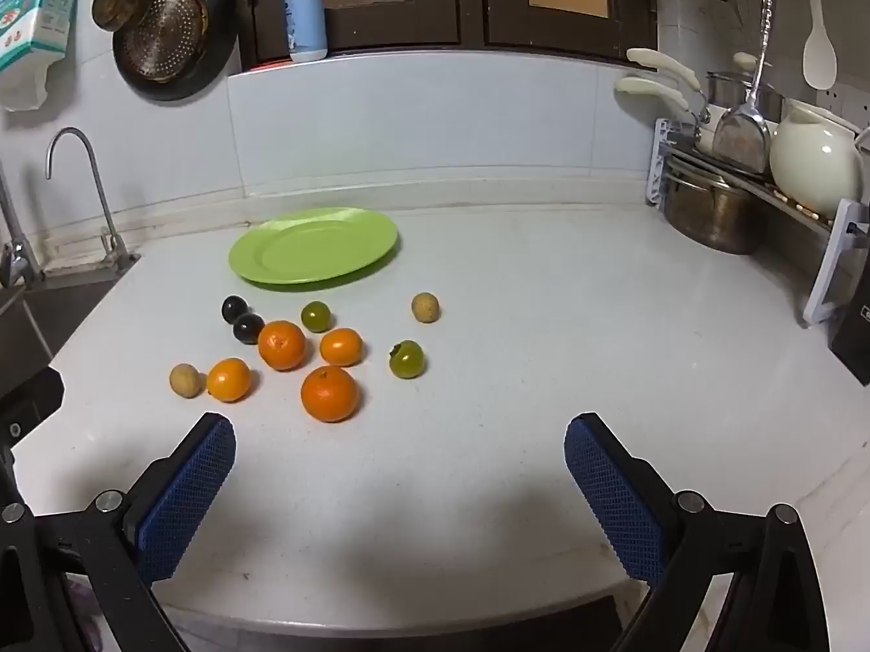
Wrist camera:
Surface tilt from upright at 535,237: 90°
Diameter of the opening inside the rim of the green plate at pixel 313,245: 189 millimeters
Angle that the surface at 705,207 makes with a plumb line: 4°
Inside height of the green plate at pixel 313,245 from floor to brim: 15 millimeters
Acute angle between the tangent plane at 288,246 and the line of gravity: 87°
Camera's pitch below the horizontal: 37°
